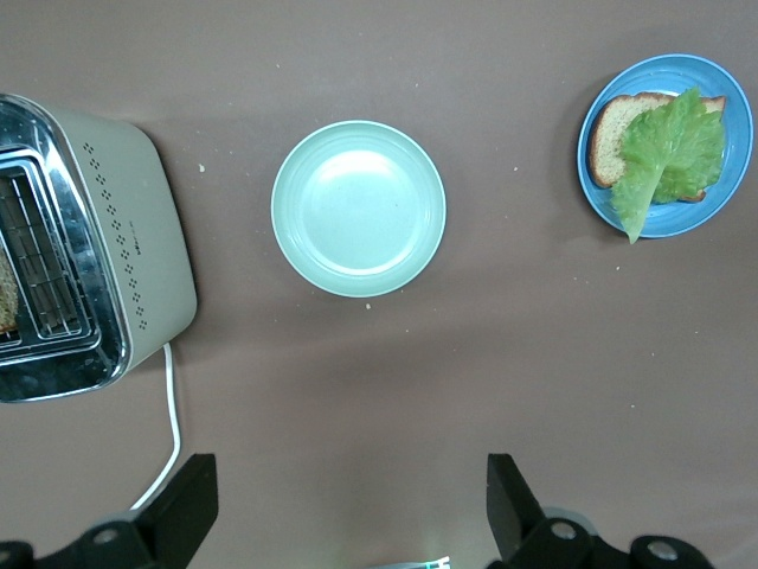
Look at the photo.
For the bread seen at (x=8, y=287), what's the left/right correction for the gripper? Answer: 303 mm left
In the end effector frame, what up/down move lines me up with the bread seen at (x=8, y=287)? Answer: 45 mm up
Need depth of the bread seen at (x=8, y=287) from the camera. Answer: 380 mm
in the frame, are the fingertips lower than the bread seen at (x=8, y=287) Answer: yes
